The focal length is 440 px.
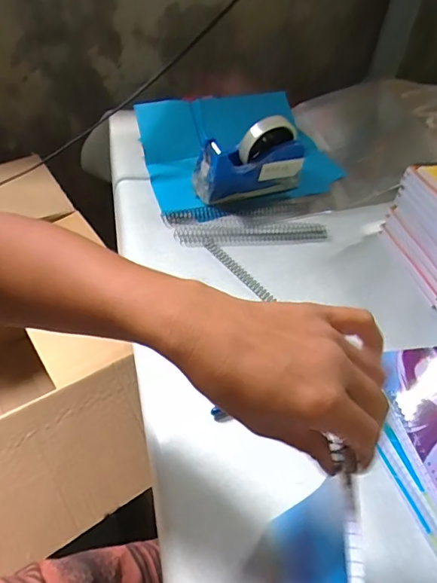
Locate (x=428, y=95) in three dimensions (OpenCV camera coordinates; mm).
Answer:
(386, -361, 814)

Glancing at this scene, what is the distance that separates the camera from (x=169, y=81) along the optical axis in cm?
88.0

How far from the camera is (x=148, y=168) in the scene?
0.680 metres

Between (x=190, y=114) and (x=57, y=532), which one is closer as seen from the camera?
(x=57, y=532)

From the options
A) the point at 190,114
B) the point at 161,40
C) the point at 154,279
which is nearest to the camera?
the point at 154,279

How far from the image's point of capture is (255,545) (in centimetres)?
34.3

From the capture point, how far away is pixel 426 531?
0.365 meters

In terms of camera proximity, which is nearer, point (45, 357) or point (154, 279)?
point (154, 279)

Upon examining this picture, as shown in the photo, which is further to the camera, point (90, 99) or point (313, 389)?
point (90, 99)

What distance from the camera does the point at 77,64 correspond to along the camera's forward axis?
86.2cm

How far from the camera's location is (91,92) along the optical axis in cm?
90.2

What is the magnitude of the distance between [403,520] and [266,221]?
0.409 meters

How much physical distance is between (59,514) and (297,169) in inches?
22.25

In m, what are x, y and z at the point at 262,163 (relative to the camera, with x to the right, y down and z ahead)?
(0.063, -0.185, 0.636)

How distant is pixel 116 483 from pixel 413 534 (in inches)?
13.99

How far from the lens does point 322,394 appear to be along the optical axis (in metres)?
0.211

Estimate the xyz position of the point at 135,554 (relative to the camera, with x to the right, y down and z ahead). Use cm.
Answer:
(-9.2, 28.9, 48.6)

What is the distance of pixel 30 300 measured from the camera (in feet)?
0.893

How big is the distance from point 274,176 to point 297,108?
0.807 ft

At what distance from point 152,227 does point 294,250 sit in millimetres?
196

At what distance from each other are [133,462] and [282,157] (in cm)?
47.1

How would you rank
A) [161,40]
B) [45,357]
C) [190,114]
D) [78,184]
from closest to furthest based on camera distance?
[45,357]
[190,114]
[161,40]
[78,184]

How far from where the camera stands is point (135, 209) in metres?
0.634
